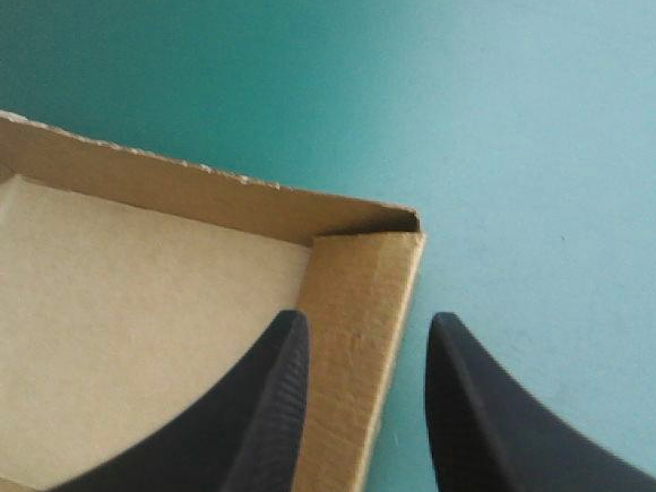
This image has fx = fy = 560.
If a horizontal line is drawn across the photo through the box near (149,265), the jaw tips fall below it.
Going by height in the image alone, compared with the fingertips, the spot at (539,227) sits higher.
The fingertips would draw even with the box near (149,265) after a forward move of 21 centimeters.
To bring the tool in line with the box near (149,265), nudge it left.
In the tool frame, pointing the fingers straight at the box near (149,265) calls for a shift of 13 centimeters to the left and 9 centimeters down.
